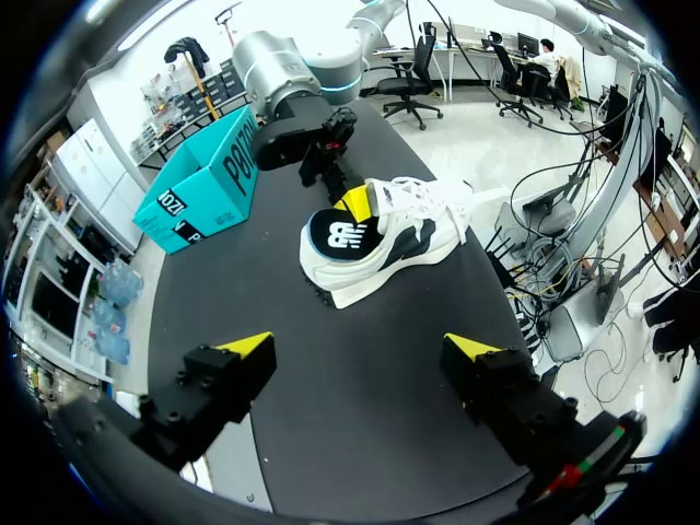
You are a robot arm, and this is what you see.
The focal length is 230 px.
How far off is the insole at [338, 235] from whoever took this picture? 0.260m
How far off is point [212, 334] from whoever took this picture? 0.329m
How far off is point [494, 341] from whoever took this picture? 0.248m
